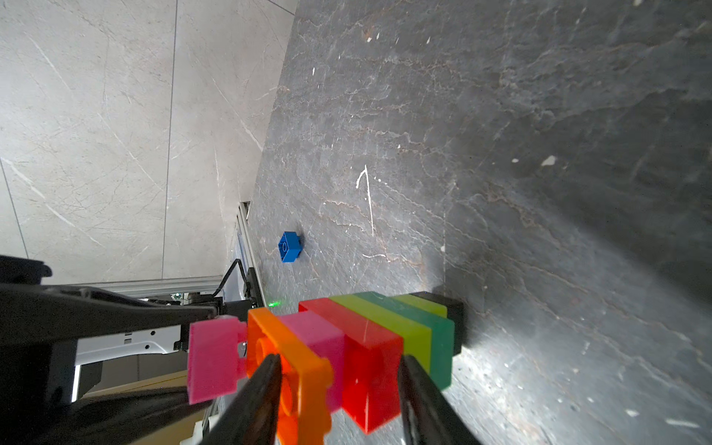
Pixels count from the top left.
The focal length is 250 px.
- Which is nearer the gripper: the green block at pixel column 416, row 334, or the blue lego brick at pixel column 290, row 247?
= green block
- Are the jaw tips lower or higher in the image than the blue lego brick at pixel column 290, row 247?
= lower
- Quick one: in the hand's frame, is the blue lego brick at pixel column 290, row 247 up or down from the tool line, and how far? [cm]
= down 10.3
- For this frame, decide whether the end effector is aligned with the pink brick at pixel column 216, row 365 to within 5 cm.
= no
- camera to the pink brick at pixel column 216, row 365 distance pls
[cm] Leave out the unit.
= 12.3
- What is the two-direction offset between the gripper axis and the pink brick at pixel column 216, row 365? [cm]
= left 6.3, down 2.5
